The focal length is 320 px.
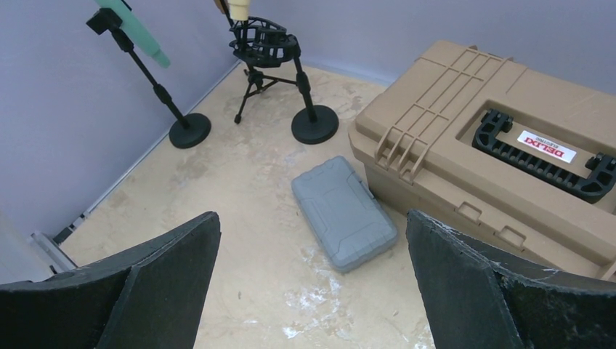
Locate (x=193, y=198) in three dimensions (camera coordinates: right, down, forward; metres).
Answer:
(-0.261, 0.043, 0.684)

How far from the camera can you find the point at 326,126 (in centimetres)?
70.3

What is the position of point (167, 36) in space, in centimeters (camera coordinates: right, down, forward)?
(-36.6, -35.5, 78.1)

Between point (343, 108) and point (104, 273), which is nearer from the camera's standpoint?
point (104, 273)

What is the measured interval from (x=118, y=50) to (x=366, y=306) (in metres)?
0.74

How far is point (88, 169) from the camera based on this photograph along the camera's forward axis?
74.2cm

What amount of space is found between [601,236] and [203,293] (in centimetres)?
34.8

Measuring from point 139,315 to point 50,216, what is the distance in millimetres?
846

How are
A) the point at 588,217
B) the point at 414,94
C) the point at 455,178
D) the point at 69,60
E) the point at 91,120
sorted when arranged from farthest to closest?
the point at 91,120
the point at 69,60
the point at 414,94
the point at 455,178
the point at 588,217

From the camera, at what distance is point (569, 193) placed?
1.063 ft

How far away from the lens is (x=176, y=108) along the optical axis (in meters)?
0.74

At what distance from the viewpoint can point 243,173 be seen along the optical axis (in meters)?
0.69

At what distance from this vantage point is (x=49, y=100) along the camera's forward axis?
0.63 meters

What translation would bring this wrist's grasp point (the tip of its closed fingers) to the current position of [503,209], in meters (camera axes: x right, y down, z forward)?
(0.209, 0.008, 0.194)

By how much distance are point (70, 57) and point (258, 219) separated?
504 millimetres

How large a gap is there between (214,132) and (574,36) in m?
0.73

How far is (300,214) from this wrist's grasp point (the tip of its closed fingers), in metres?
0.46

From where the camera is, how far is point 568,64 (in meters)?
0.52

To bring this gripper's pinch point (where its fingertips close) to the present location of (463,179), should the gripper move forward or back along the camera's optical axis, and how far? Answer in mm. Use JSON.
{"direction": "forward", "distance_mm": 208}

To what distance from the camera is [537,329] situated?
0.06 m

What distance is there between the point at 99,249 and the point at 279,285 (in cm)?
41.4

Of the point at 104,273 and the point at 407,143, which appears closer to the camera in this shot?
the point at 104,273

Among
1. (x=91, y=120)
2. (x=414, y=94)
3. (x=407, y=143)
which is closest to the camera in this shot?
(x=407, y=143)

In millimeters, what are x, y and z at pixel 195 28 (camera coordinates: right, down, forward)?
(-315, -400, 834)

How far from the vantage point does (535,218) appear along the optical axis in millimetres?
318

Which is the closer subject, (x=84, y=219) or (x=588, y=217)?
(x=588, y=217)

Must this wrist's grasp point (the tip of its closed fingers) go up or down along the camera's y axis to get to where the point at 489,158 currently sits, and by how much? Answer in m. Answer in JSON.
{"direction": "up", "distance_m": 0.049}
